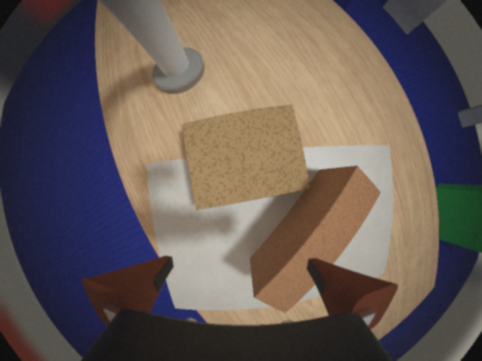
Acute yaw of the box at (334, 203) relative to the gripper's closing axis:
53°
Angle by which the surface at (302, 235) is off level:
90°
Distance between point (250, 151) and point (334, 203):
4.5 in
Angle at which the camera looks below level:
89°
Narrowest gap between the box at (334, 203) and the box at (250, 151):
0.3 in
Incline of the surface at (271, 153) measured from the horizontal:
0°
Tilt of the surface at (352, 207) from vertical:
90°
